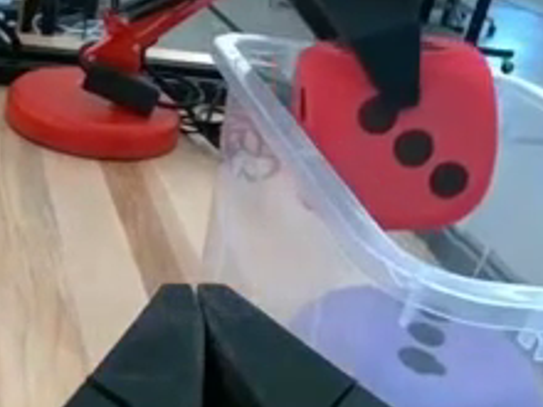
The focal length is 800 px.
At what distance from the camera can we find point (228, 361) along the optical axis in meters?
0.084

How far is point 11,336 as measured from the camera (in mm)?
396

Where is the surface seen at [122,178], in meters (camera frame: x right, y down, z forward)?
(-0.112, -0.018, 0.593)

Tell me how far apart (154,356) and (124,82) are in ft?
1.857

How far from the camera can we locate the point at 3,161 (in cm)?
56.9

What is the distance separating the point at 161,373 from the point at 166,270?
0.420 metres

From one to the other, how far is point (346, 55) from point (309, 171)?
0.077 meters

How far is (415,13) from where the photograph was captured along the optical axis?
339 millimetres

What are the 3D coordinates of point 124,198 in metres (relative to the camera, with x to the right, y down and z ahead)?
(-0.105, -0.004, 0.565)

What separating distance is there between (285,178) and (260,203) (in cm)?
4.4

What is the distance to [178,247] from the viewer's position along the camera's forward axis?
523 mm

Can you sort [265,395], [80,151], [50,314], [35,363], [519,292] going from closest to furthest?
[265,395]
[519,292]
[35,363]
[50,314]
[80,151]

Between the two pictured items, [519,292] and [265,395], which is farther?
[519,292]

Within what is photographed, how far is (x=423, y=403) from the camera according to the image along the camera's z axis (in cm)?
26.4

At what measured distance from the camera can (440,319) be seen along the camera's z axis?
0.793ft

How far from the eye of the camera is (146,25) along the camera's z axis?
2.092 feet

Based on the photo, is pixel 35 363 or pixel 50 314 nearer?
pixel 35 363

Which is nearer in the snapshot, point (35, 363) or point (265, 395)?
point (265, 395)

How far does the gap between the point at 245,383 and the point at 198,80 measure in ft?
2.441

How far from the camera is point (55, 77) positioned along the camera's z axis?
0.674 metres

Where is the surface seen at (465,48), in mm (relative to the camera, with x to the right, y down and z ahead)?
(81, -68, 369)

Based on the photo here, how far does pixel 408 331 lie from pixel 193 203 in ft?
1.153

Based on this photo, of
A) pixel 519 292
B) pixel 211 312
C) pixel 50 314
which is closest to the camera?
pixel 211 312
